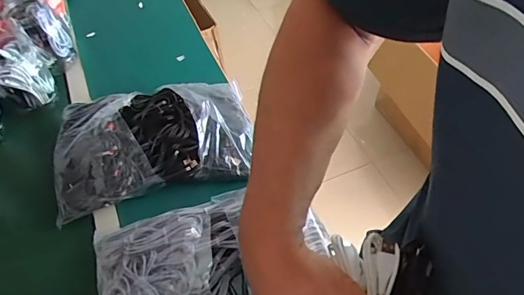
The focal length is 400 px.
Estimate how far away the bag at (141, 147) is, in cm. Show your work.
Endpoints: (54, 179), (253, 125)
True span ≈ 38.6 cm
Span in pixels = sqrt((253 - 54)^2 + (179 - 125)^2) = 206 px
Depth = focal length * true span / span in pixels = 400 * 38.6 / 206 = 75.0 cm
